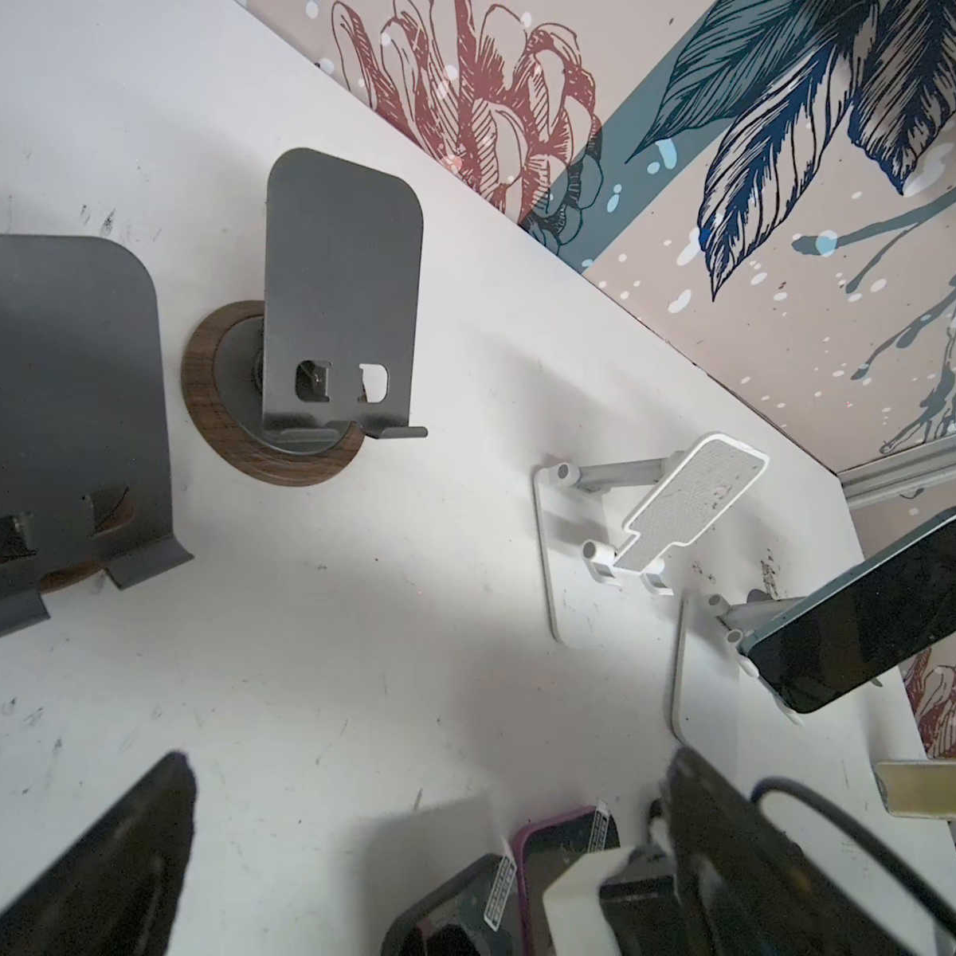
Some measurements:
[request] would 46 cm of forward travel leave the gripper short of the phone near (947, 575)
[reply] no
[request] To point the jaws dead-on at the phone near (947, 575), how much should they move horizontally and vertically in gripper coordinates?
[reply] In the tool frame, pointing the fingers straight at the phone near (947, 575) calls for a shift of 30.3 cm right and 10.5 cm down.
